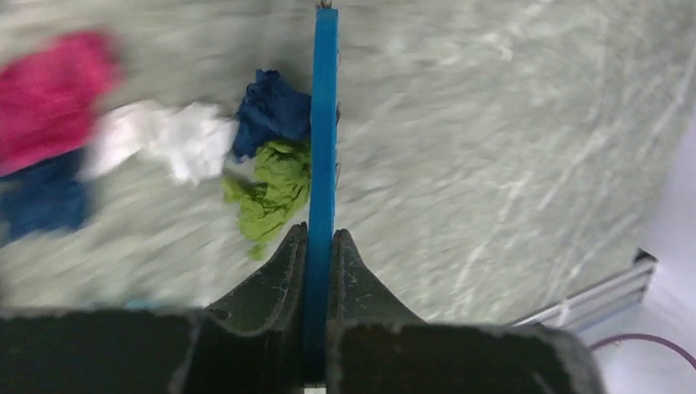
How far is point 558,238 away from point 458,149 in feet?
0.605

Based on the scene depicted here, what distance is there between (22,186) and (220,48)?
0.103 metres

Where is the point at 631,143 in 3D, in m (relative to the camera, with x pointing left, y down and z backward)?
(-0.262, -0.050, -0.396)

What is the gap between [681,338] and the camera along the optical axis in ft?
1.741

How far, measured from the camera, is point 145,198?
218 mm

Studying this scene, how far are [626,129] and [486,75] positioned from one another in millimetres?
189

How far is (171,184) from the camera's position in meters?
0.220

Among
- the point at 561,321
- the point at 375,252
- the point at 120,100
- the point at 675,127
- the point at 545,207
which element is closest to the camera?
the point at 120,100

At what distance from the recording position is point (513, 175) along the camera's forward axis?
0.341m

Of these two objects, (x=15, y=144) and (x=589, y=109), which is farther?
(x=589, y=109)

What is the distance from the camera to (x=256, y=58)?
21.0 cm

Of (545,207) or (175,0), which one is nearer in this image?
(175,0)

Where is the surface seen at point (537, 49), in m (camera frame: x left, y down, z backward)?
(-0.129, -0.101, -0.291)

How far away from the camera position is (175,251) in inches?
9.43

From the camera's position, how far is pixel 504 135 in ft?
1.033

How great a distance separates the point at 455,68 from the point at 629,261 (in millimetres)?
398

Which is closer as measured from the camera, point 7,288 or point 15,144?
point 15,144

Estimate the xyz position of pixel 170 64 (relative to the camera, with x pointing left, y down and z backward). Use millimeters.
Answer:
(81, -61, -194)

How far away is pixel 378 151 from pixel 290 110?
73mm

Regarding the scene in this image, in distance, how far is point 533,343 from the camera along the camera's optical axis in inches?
1.37

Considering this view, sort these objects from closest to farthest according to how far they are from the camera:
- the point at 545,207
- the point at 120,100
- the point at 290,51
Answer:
the point at 120,100 → the point at 290,51 → the point at 545,207

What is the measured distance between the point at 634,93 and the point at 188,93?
0.359 meters

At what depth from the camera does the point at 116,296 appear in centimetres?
23.6
